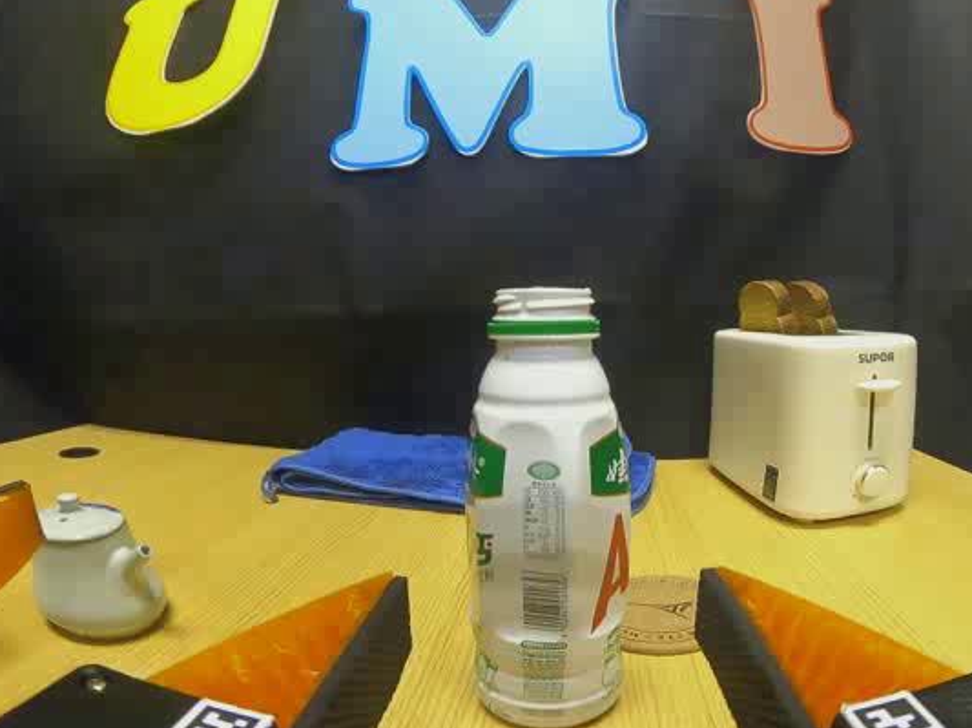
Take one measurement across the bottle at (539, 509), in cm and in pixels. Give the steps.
Real size ≈ 5.5 cm
Edge pixels: (465, 509), (633, 509)
Size in pixels = 633 − 465 = 168 px
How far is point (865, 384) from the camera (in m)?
0.377
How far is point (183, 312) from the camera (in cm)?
63.1
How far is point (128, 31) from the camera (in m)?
0.592
